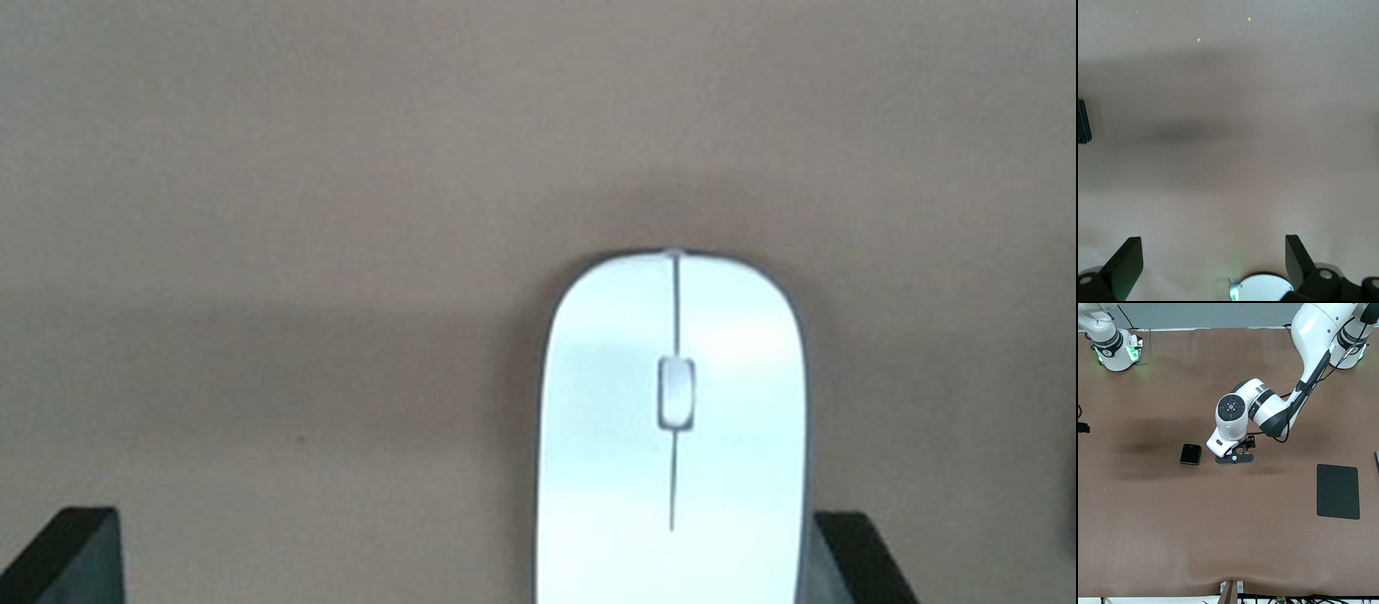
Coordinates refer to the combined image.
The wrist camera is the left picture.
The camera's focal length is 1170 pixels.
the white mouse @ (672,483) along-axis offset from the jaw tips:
80 millimeters.
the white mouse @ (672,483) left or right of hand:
Right.
